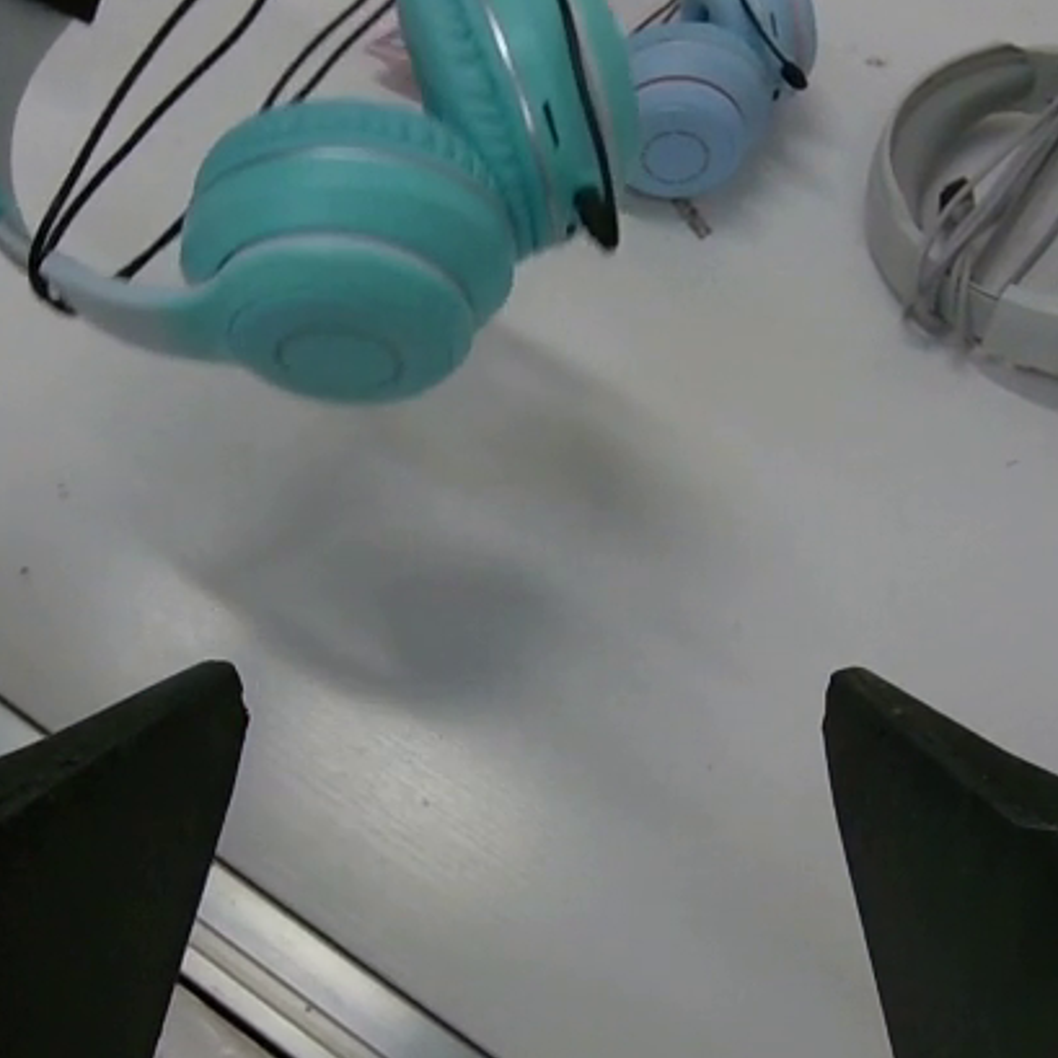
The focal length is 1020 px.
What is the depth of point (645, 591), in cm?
44.3
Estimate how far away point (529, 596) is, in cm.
44.0
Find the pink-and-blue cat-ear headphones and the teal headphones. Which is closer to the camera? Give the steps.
Pink-and-blue cat-ear headphones: at (715, 68), depth ~ 47.3 cm
Teal headphones: at (358, 231), depth ~ 23.8 cm
Compare the depths: 23.8 < 47.3
Closer to the camera: teal headphones
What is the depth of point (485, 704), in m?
0.42
